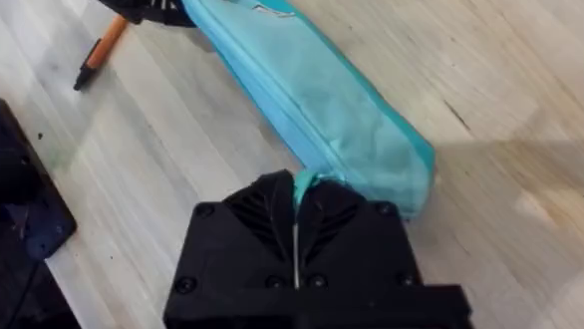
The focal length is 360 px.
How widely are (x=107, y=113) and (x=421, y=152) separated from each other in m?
0.326

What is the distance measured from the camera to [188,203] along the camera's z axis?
14.32 inches

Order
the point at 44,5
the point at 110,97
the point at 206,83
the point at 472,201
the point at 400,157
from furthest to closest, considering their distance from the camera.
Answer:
the point at 44,5
the point at 110,97
the point at 206,83
the point at 472,201
the point at 400,157

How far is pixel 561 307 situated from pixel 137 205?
1.247 ft

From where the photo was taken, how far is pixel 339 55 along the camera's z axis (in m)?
0.287

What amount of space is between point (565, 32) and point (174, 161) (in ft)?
1.122

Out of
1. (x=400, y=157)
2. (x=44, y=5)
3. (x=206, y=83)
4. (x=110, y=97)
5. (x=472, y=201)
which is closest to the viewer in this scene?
(x=400, y=157)

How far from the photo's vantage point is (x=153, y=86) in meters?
0.373

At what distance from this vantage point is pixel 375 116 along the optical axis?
0.263 m

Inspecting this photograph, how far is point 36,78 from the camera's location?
1.409 ft

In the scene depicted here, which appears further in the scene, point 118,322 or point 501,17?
point 118,322

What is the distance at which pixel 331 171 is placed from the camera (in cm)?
23.3

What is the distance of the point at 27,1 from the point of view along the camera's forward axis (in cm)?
42.9

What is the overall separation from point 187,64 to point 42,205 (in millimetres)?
242

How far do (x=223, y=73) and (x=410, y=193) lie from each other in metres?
0.204

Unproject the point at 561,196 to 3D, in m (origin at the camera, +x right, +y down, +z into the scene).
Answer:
(0.190, 0.023, 0.257)

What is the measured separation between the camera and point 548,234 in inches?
10.28

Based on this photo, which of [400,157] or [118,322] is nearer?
[400,157]

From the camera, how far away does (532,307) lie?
26.6cm

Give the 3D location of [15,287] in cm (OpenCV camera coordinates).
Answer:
(-130.9, 58.3, 174.0)

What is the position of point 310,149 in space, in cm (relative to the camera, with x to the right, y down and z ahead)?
(1.2, -1.0, 23.6)

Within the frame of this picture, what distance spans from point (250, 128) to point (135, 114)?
0.136 meters
